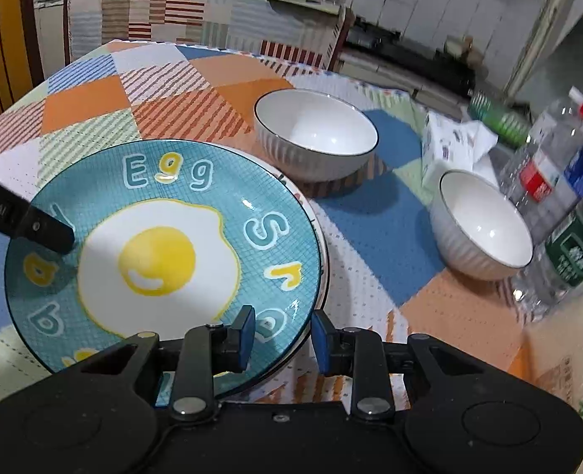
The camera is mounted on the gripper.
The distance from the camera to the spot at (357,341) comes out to 4 in.
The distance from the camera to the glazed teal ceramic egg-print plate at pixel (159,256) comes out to 7 in.
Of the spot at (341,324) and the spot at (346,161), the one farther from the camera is the spot at (346,161).
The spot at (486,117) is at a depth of 15 in.
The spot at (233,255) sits 8 in from the camera.
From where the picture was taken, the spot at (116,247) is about 7 in away.
